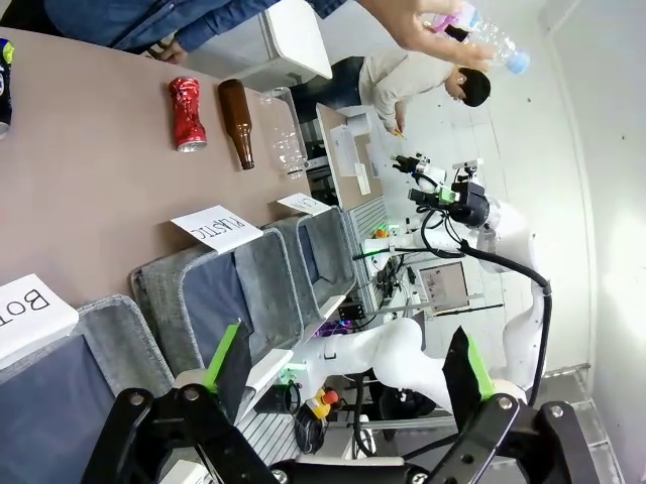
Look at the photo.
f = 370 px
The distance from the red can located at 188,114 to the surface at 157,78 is 8.9 cm.
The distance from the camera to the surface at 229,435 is 8.4 cm.
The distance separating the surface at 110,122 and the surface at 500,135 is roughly 278.5 cm.
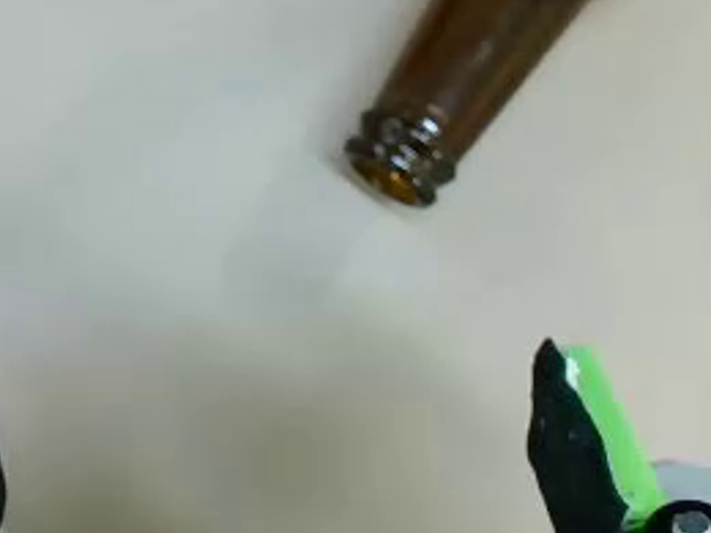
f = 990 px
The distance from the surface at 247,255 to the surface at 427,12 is 7.4 cm.
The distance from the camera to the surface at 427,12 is 23.8 cm.
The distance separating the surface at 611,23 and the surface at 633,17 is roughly 0.8 cm.
